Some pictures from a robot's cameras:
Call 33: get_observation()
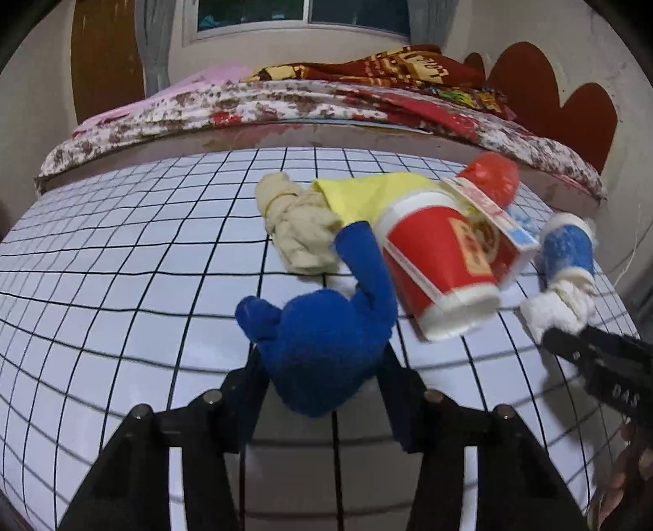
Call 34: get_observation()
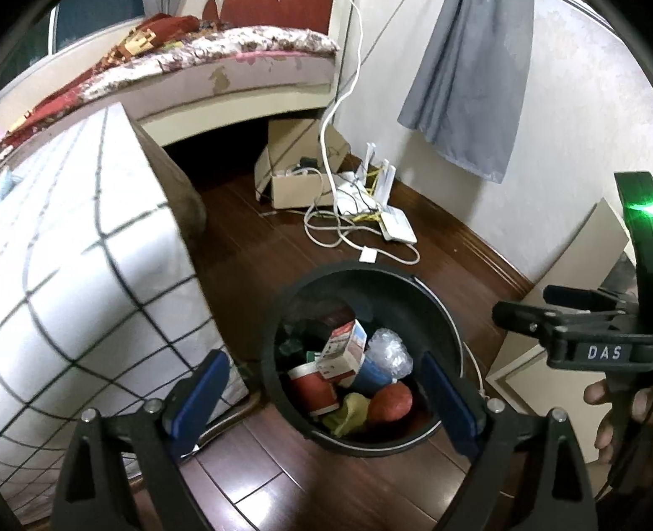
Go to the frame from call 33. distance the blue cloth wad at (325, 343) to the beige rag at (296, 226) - 8.7 centimeters
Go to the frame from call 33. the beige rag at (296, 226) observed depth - 15.5 centimeters
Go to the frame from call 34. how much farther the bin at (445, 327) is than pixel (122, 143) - 17.4 centimeters
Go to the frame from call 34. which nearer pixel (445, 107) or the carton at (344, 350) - the carton at (344, 350)
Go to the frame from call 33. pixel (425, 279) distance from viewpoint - 13.2 centimeters
